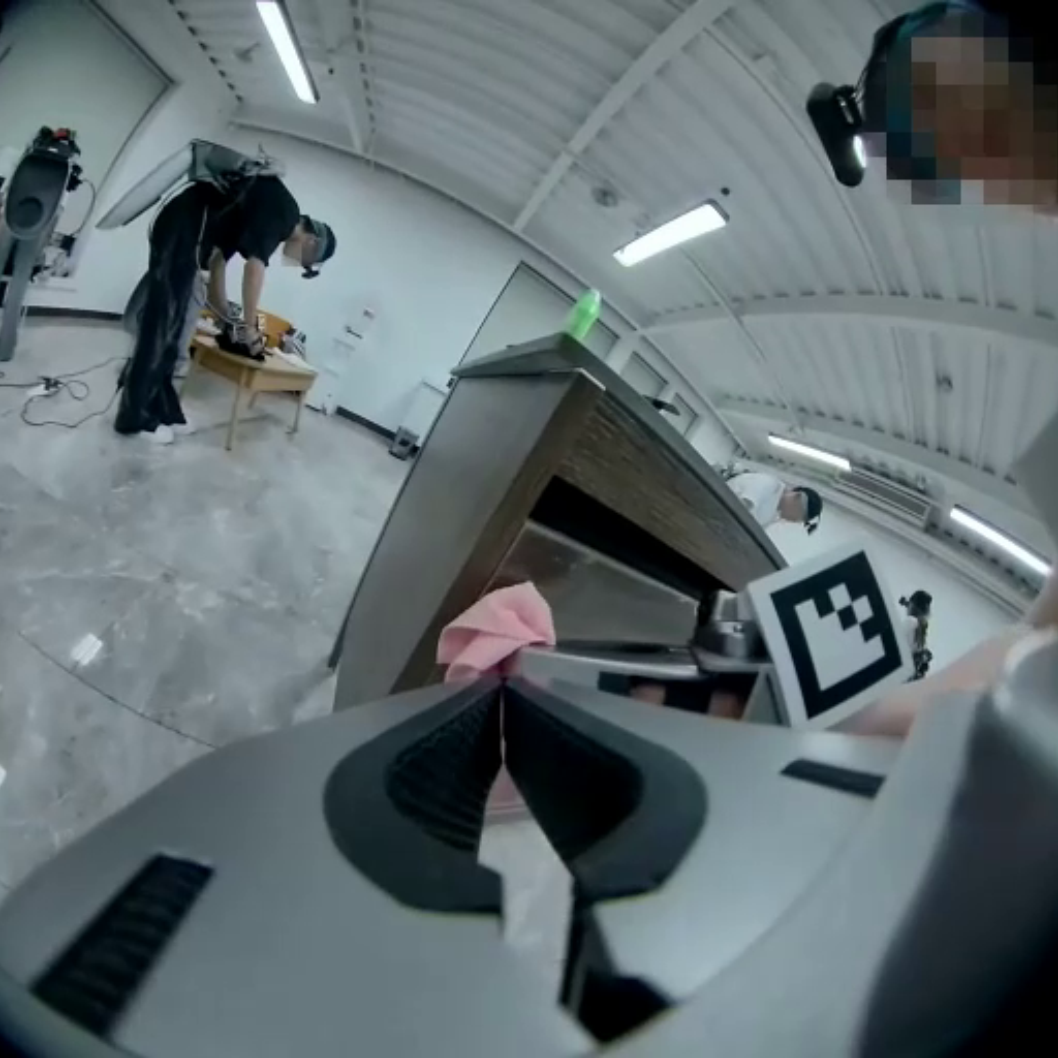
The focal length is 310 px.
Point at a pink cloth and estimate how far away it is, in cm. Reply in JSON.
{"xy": [513, 618], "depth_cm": 16.8}
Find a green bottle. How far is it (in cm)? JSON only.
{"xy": [585, 310], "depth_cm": 41.7}
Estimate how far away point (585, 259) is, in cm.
278.8
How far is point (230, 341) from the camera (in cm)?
114.4
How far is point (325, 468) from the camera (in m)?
1.797
